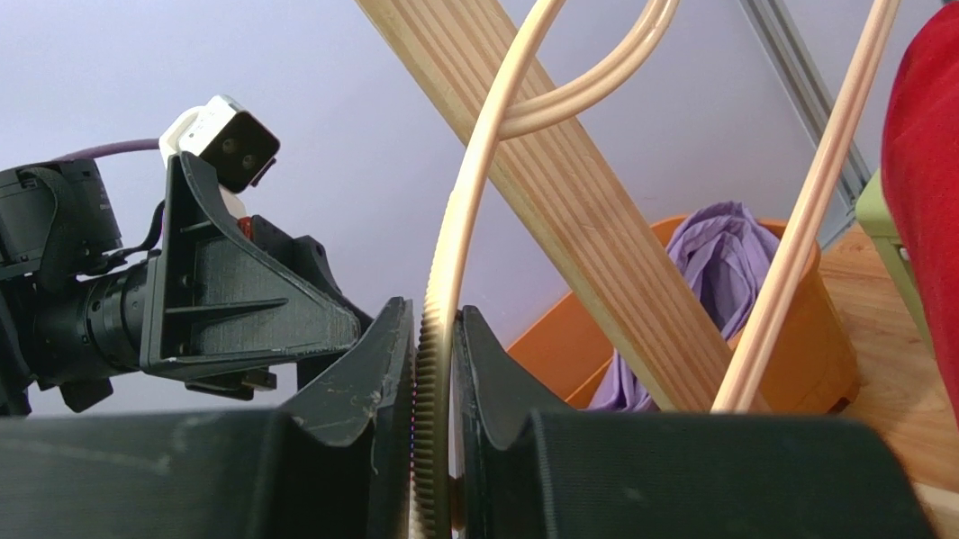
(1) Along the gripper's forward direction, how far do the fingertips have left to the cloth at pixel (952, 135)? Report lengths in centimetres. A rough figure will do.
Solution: Around 6 centimetres.
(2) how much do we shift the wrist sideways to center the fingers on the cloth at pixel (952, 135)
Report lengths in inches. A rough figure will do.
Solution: Right: 6 inches.
